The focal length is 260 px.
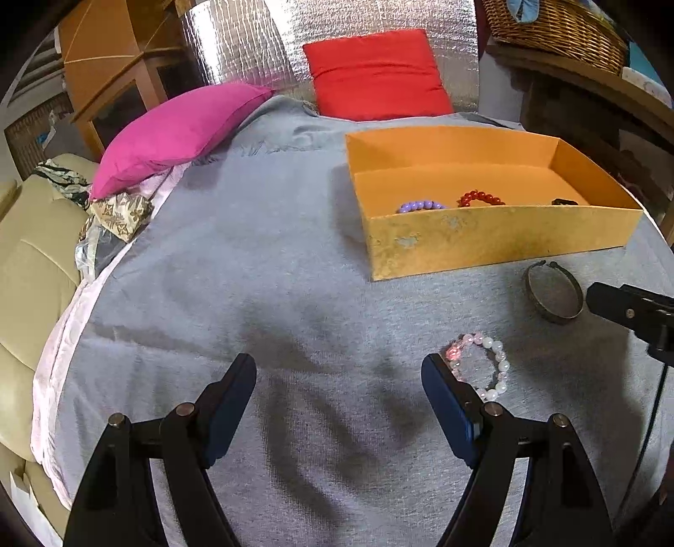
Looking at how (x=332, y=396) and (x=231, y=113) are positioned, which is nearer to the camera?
(x=332, y=396)

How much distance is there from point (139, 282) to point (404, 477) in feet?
1.199

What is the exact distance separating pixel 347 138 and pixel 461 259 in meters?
0.209

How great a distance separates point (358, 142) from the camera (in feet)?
0.959

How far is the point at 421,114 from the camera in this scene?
56.6 centimetres

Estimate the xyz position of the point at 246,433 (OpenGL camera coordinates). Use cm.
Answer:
(-6.1, -9.8, -14.9)

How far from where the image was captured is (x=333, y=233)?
263 mm

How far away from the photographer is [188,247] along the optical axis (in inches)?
11.84

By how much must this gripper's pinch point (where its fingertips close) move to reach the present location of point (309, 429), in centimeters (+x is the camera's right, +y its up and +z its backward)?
(-1.7, -5.5, -1.7)

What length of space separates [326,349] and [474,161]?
0.332m

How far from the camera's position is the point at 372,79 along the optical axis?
55.8 centimetres

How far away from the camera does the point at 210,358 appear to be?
0.191m

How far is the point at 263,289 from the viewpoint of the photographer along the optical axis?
0.231m

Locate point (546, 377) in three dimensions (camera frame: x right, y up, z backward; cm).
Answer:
(14.6, -6.1, -12.7)

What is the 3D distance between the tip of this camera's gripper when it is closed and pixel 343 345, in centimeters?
5.3

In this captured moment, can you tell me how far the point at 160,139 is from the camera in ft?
1.004

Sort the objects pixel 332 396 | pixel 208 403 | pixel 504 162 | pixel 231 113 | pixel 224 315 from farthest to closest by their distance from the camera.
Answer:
pixel 231 113 > pixel 504 162 > pixel 224 315 > pixel 332 396 > pixel 208 403

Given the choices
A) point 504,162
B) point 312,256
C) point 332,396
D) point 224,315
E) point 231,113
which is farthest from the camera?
point 231,113

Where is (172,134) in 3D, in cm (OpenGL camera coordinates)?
(-27.1, 25.5, -30.5)

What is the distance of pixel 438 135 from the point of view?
280 mm

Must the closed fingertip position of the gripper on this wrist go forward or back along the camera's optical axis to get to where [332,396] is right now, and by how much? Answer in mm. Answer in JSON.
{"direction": "forward", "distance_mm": 30}

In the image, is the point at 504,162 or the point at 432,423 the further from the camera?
the point at 504,162

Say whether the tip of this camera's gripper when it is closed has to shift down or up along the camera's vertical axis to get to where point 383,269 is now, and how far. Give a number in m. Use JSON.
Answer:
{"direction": "up", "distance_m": 0.049}

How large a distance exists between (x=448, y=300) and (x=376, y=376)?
80mm

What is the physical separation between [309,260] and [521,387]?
0.683ft

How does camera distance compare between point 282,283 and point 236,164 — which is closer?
point 282,283

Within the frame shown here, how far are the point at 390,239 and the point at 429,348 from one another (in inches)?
3.15
